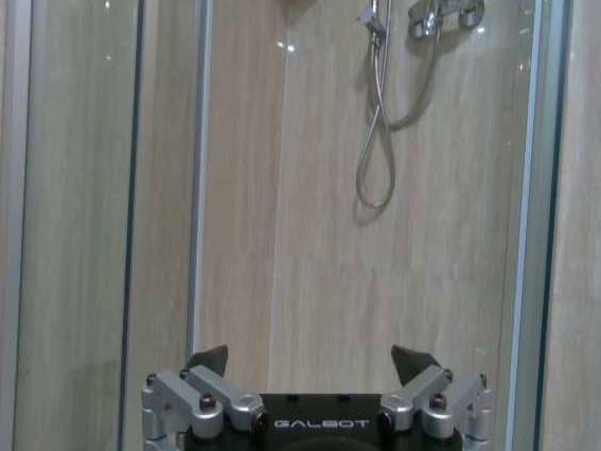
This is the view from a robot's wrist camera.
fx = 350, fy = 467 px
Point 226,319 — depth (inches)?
Approximately 43.3 in.
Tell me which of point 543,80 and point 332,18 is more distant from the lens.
Point 332,18.
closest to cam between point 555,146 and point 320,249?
Point 555,146.
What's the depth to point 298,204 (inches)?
Approximately 50.0 in.
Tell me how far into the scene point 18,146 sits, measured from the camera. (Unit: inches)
Approximately 24.6 in.
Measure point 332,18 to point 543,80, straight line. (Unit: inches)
Approximately 33.5 in.
